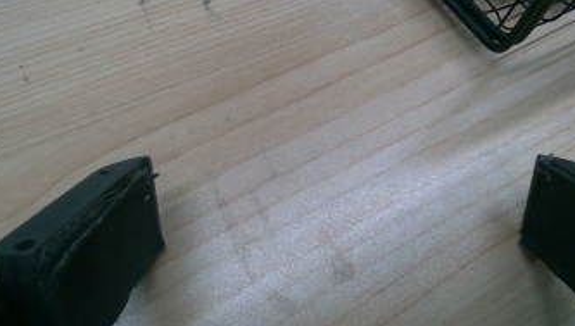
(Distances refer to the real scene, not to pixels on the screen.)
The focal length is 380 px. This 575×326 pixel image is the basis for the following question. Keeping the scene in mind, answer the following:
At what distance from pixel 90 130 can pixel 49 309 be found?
0.229 feet

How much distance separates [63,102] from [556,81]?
0.155 meters

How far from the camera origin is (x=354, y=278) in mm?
92

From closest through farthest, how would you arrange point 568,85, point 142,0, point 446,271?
point 446,271, point 568,85, point 142,0

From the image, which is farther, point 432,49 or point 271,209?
point 432,49

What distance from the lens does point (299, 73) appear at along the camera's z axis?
0.390 ft

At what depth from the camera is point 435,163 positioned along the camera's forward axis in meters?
0.104

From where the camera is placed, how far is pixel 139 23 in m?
0.130

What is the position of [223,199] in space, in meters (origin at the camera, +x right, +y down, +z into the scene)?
(-0.017, 0.010, 0.102)

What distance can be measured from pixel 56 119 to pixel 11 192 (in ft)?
0.078

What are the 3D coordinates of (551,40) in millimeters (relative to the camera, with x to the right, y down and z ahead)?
(89, -41, 121)

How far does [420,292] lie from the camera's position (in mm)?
91

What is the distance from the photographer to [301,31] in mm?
126

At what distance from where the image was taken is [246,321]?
0.294ft

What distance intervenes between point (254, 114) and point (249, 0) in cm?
4.8

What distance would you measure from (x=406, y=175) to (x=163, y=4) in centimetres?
10.3

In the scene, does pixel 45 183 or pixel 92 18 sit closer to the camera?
pixel 45 183

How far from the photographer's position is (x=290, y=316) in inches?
3.53

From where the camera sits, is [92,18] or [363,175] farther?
[92,18]

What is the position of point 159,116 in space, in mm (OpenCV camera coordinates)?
(-38, -14, 114)

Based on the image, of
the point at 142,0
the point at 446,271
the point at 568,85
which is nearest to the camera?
the point at 446,271

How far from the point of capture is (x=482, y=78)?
0.115 m

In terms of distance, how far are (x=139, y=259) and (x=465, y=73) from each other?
10.7cm
